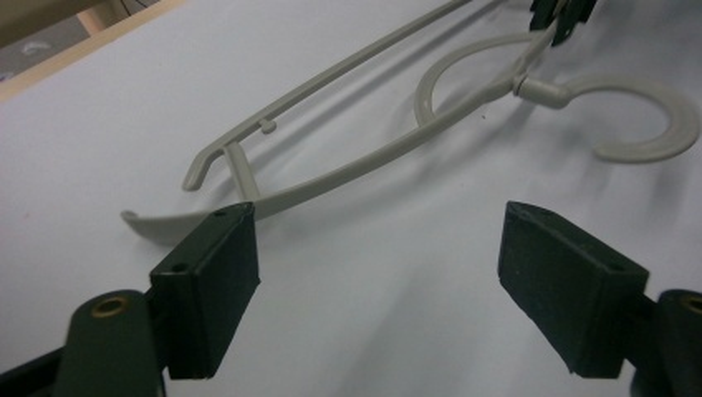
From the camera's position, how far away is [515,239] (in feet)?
0.31

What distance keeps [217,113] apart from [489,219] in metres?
0.21

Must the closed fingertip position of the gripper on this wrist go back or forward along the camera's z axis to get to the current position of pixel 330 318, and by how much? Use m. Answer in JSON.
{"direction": "forward", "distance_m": 0.050}

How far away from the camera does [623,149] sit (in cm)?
20.5

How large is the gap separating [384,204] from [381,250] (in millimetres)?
30

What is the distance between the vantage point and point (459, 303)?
0.535 ft

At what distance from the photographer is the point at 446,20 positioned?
0.33 meters

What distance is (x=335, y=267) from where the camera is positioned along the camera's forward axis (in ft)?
0.59

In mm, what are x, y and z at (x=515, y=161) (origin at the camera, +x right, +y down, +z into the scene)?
(99, -22, 215)

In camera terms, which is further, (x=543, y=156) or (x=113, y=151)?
(x=113, y=151)

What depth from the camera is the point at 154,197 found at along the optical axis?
0.722 ft

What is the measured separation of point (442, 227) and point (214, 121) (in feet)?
0.59

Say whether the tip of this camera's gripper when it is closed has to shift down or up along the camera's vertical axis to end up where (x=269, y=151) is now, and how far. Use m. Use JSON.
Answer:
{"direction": "up", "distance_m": 0.039}

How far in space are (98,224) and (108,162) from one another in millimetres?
55

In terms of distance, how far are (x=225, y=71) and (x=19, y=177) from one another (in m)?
0.17

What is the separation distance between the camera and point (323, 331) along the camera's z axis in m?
0.16

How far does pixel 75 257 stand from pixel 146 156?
0.08m

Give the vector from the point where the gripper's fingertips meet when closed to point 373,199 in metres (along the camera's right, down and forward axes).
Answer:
(0.003, -0.007, 0.092)

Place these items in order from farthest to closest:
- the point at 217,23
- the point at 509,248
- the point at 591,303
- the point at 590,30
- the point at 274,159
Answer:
the point at 217,23 → the point at 590,30 → the point at 274,159 → the point at 509,248 → the point at 591,303

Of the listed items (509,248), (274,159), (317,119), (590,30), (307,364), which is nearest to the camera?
(509,248)

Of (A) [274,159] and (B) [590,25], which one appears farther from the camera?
(B) [590,25]

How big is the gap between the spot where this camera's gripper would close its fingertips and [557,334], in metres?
0.06

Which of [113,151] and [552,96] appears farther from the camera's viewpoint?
[113,151]

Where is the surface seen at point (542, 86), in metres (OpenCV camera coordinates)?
(0.114, -0.067, 0.212)

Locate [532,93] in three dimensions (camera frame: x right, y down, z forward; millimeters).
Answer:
(109, -63, 215)

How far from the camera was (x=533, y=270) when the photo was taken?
0.09 metres

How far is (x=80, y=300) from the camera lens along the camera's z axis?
0.18 metres
